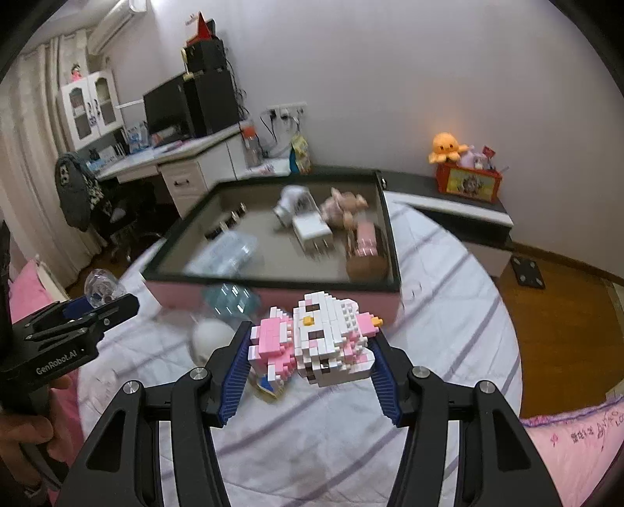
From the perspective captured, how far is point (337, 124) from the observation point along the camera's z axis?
115.4cm

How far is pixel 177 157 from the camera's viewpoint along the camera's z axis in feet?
3.167

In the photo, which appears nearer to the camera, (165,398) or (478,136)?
(165,398)

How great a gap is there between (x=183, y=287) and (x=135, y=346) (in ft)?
0.350

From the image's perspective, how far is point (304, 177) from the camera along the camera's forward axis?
1.215 feet

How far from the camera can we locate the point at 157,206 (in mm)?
2082

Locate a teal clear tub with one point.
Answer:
(230, 298)

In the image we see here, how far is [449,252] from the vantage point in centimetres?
28.0

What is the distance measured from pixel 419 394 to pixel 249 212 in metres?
0.387

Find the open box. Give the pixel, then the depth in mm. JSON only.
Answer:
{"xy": [272, 288], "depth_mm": 208}

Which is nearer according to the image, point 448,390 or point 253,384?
point 448,390

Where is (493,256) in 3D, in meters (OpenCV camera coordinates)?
(0.924, -0.052, 0.932)

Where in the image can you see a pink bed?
(577, 448)

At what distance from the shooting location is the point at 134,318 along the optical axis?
25.6 cm

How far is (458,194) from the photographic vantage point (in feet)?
3.220

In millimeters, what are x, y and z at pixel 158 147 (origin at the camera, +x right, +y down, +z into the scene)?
(-1061, -854, 1312)

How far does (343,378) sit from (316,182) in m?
0.336

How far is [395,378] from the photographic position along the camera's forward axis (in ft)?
0.230

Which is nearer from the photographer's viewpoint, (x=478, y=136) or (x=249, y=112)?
(x=478, y=136)

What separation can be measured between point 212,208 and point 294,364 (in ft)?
1.186
